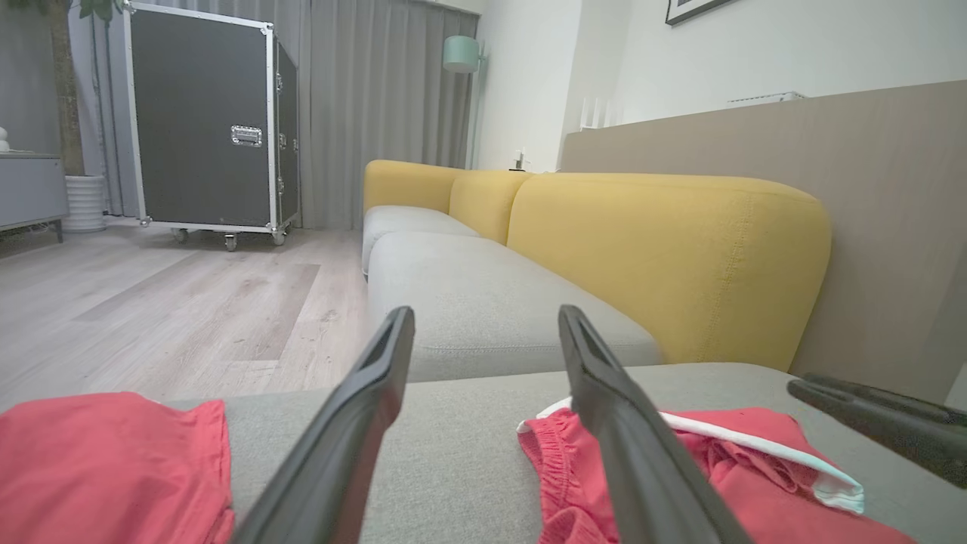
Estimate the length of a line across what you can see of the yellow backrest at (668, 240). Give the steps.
Real span ≈ 41.4 cm
Edges: (661, 349), (673, 175)
Apparent span = √((673 − 661)² + (349 − 175)²) = 174 px
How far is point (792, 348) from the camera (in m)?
0.803
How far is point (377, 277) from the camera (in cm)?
104.0
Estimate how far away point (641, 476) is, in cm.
6.3
